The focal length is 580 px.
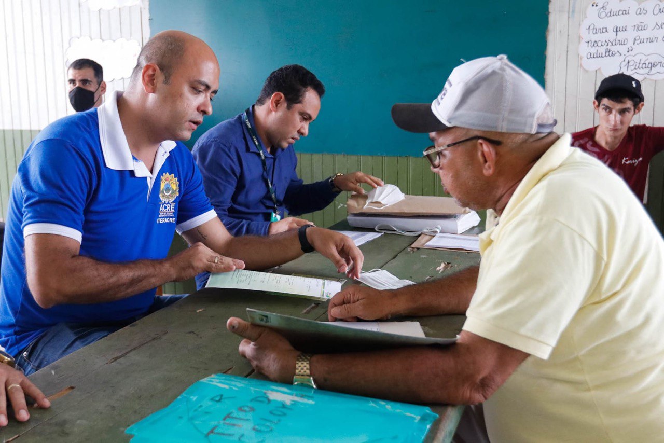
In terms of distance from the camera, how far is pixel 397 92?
419 centimetres

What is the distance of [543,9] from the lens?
3.78m

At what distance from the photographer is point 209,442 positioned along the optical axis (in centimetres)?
88

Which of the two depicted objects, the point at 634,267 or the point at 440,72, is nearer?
the point at 634,267

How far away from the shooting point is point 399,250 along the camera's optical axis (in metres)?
2.35

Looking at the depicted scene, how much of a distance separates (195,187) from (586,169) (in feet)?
4.77

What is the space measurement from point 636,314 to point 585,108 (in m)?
3.10

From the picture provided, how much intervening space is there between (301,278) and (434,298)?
1.50 ft

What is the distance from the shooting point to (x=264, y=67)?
181 inches

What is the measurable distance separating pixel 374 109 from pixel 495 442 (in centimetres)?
325

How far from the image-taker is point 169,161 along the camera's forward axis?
203 centimetres

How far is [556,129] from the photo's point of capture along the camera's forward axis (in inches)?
149

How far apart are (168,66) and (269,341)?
1.10m

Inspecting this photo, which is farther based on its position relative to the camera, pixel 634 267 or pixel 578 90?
pixel 578 90

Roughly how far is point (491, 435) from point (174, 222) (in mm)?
1283

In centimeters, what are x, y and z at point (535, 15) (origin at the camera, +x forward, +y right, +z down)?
(380, 134, -135)

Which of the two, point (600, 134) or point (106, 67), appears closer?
point (600, 134)

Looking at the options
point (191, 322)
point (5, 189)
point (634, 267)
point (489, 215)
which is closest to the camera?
point (634, 267)

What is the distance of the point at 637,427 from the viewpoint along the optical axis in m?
1.11

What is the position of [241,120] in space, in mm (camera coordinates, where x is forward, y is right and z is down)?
(2852, -447, -498)

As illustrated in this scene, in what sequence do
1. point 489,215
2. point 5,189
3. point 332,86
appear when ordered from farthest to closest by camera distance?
point 5,189
point 332,86
point 489,215

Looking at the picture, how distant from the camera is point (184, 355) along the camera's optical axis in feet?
4.18

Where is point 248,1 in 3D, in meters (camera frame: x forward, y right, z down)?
(4.55, -0.66, -1.73)
